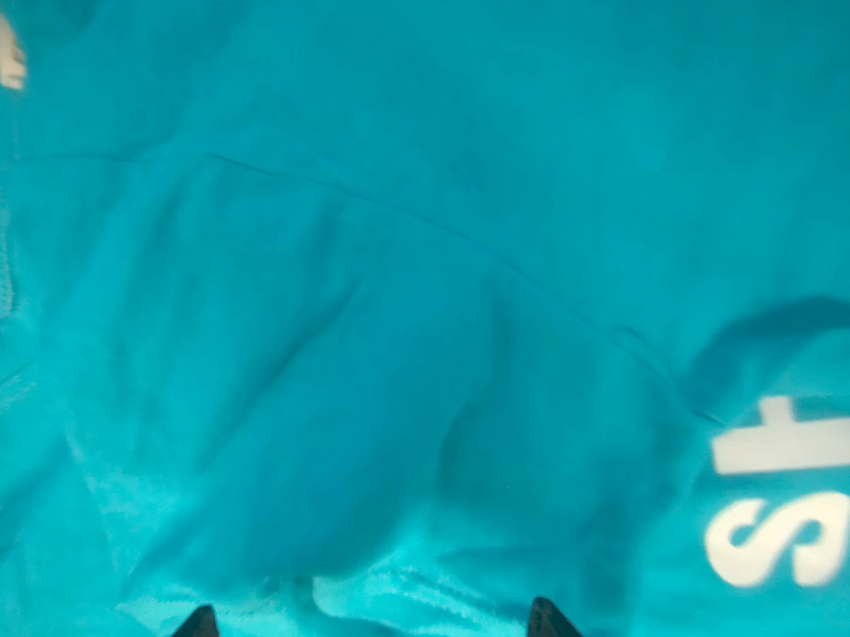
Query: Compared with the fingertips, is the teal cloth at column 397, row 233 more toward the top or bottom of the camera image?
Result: Top
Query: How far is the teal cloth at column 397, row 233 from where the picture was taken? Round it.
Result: 11 cm
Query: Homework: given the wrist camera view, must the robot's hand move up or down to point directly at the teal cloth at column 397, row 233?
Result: Up
